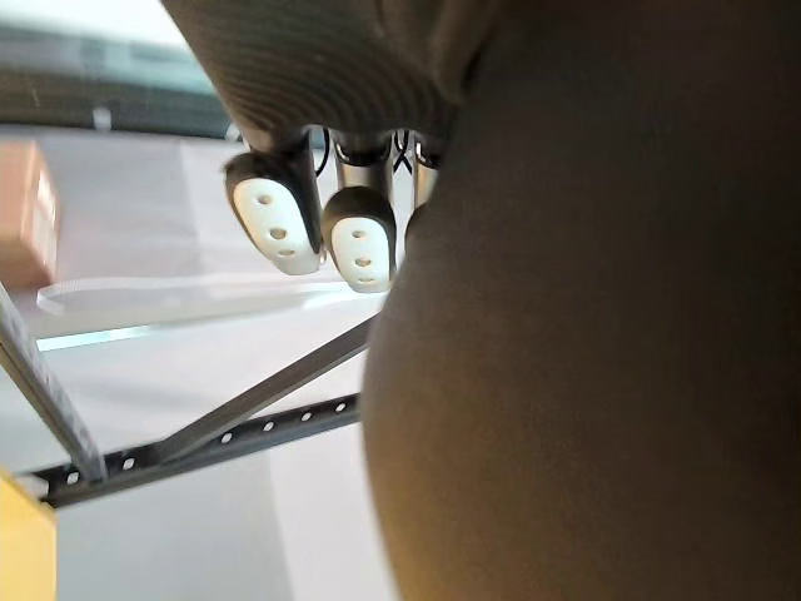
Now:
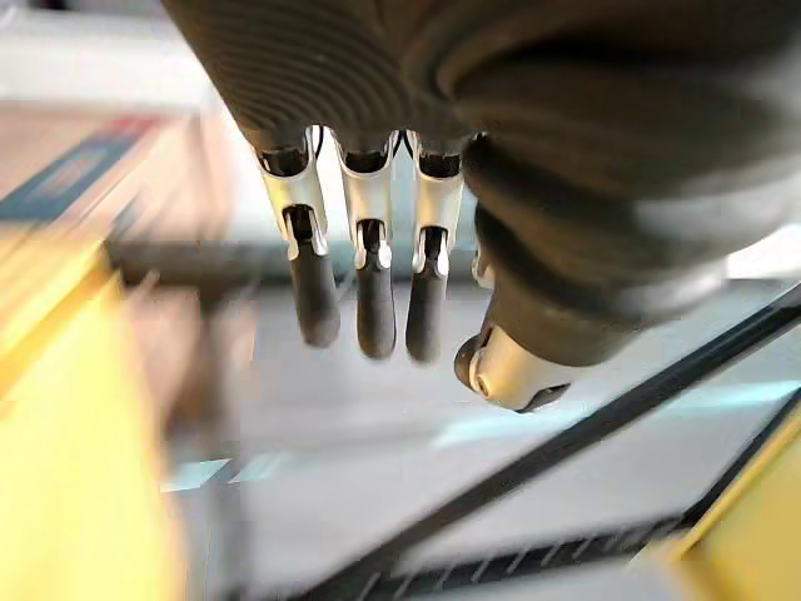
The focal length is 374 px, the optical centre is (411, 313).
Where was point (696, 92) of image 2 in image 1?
on the gripper
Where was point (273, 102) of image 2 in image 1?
on the gripper
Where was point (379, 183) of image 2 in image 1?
moved
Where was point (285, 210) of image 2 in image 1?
moved
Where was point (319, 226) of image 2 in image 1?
moved
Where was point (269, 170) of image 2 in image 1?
on the gripper
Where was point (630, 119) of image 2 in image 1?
on the gripper
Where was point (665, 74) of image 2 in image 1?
on the gripper
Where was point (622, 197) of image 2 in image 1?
on the gripper
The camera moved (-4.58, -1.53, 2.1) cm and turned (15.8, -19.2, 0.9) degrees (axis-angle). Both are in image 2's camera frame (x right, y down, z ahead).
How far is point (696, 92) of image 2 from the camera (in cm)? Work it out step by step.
In image 1: it moves with the camera, so can't triangulate
Depth by eye ≈ 4.0 cm
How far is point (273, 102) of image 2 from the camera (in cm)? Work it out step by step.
In image 1: it moves with the camera, so can't triangulate
Depth by eye ≈ 7.0 cm
